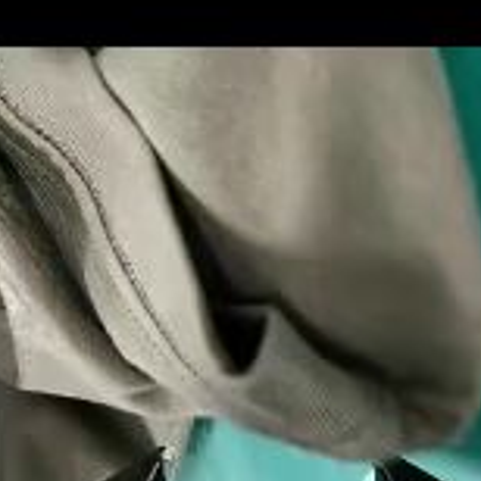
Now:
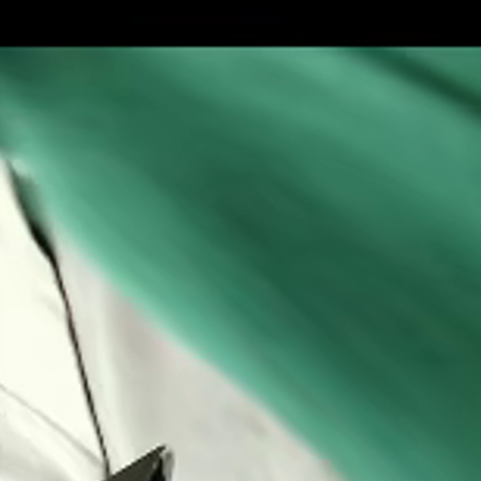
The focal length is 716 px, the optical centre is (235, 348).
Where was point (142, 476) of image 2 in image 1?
on the gripper
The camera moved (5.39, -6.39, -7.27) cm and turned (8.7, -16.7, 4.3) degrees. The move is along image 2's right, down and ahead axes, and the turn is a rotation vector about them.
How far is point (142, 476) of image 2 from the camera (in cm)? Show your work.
In image 1: it moves with the camera, so can't triangulate
Depth by eye ≈ 17.4 cm
